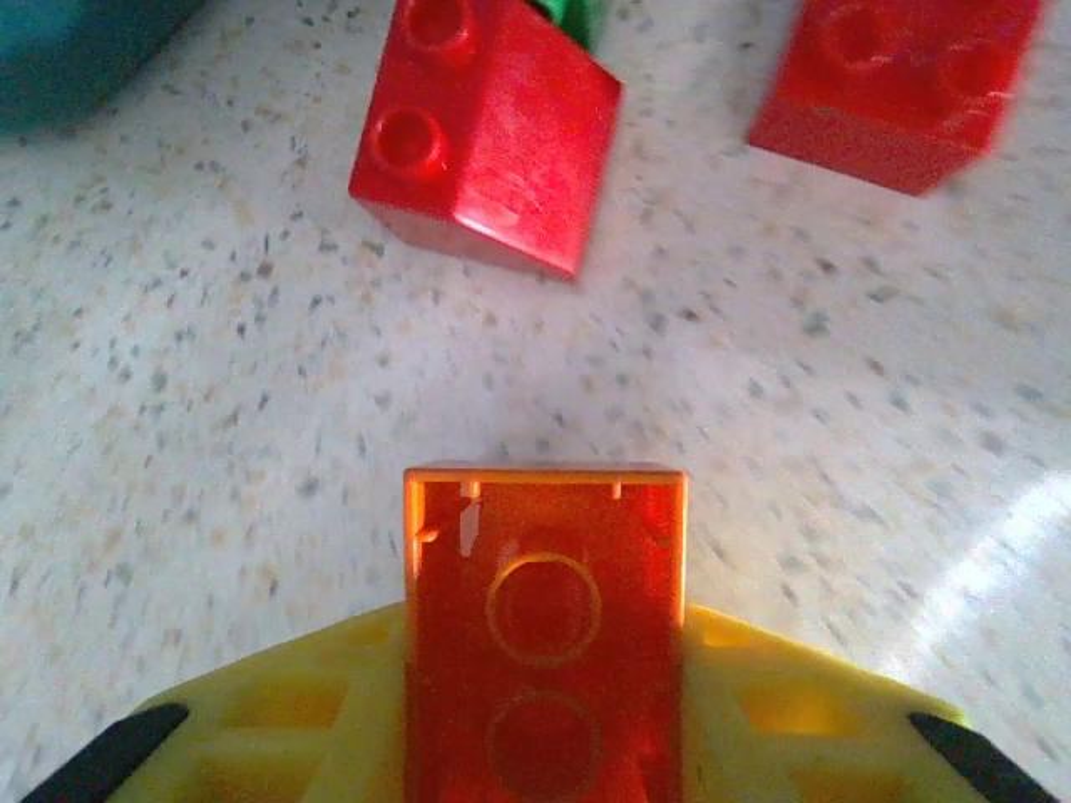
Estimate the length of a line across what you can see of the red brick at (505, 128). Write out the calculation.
Actual size ≈ 3.7 cm
Opposite edges: (373, 92), (607, 156)
Apparent size = √((607 − 373)² + (156 − 92)²) = 243 px
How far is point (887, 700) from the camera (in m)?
0.06
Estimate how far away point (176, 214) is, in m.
0.12
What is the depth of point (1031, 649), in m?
0.11
